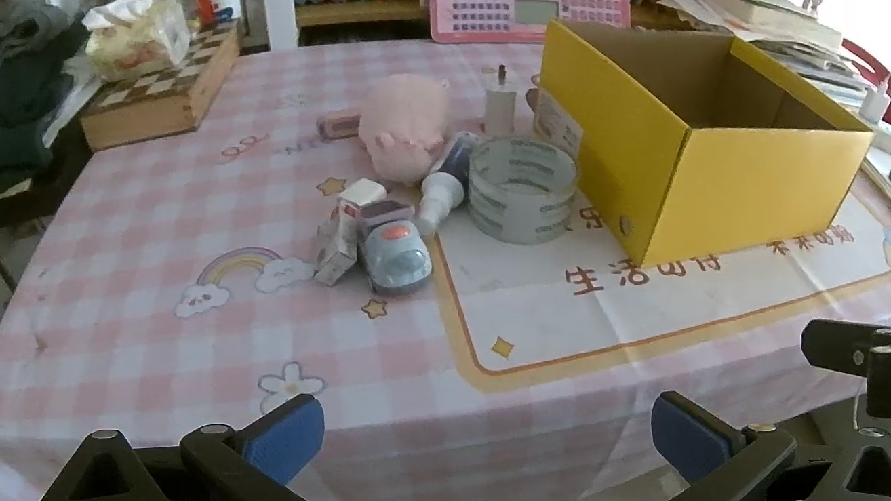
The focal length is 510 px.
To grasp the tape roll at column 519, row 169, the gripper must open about 7.6 cm.
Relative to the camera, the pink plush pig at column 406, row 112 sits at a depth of 37.8 cm.
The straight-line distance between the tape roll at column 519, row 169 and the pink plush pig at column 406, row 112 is 10.4 cm.
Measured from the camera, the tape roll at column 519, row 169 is 41.3 cm away.
